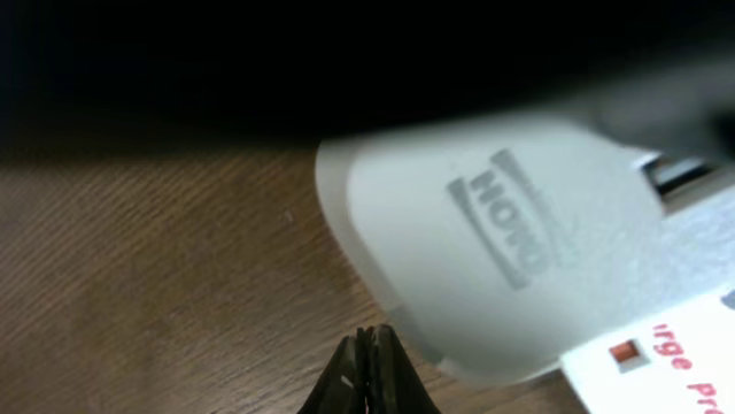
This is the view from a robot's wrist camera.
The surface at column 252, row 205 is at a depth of 4.6 in.
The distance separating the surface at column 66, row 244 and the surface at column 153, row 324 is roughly 1.7 in.
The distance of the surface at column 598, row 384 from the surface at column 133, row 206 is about 6.1 in.
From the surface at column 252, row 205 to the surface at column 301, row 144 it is 1.0 in.
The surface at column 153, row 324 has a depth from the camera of 5.3 in.
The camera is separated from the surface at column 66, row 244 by 5.3 in.
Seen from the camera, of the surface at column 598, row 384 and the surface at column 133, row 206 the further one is the surface at column 133, row 206.
